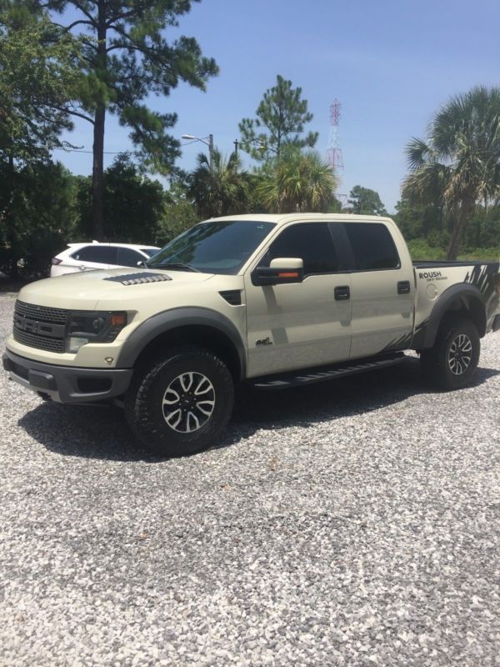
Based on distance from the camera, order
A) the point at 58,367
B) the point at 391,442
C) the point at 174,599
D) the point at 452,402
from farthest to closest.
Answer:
the point at 452,402, the point at 391,442, the point at 58,367, the point at 174,599

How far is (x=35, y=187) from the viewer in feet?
58.6

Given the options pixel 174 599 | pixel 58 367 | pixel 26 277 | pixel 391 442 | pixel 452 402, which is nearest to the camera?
pixel 174 599

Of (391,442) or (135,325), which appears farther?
(391,442)

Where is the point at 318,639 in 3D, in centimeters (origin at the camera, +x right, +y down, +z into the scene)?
(29, 128, 239)

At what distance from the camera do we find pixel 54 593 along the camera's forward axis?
2652mm

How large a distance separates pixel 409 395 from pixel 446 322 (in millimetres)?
898

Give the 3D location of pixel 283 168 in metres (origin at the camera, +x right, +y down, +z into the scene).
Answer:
(1.22, -5.98, 20.53)

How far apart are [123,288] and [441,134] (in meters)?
19.9

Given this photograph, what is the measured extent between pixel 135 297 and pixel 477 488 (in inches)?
106

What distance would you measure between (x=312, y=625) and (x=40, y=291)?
3.05 m

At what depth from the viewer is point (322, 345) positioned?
5027 mm

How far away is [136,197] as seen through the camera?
22266 millimetres

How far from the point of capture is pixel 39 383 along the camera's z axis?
4.03 metres

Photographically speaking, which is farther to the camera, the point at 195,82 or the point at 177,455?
the point at 195,82

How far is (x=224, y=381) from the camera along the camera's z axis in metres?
4.36

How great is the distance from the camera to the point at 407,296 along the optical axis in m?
5.70

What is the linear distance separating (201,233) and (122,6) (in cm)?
1804

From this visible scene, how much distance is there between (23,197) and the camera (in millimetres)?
17938

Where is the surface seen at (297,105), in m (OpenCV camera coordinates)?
(2.97, -14.36, 35.81)

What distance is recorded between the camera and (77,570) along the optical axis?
9.30ft

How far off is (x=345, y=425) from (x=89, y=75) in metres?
15.9
